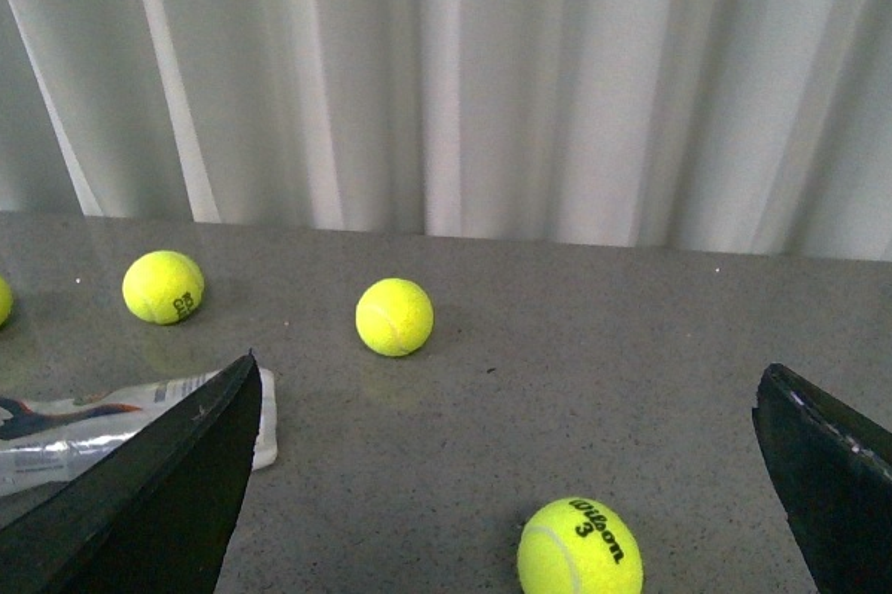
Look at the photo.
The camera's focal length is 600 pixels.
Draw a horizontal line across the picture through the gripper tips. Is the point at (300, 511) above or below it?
below
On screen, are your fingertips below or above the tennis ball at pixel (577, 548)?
above
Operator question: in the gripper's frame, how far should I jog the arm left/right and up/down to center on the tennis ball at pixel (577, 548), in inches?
right by 2.3 in, down by 8.8 in
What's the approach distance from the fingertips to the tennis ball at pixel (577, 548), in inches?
4.4 in
